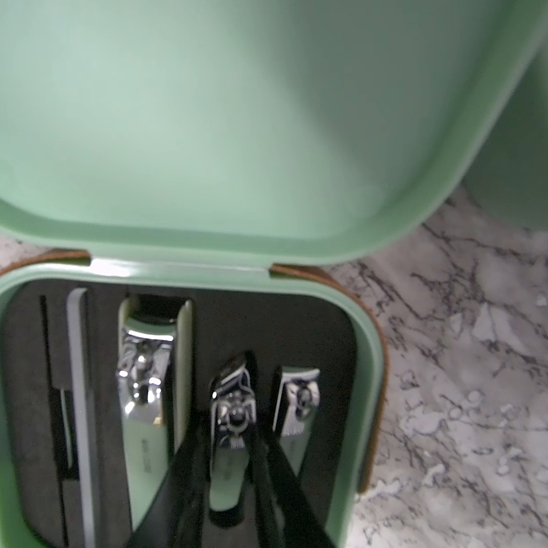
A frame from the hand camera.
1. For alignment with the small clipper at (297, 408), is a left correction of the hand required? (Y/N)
N
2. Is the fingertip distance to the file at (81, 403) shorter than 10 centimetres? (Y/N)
Y
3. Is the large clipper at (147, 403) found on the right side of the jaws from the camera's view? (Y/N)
N
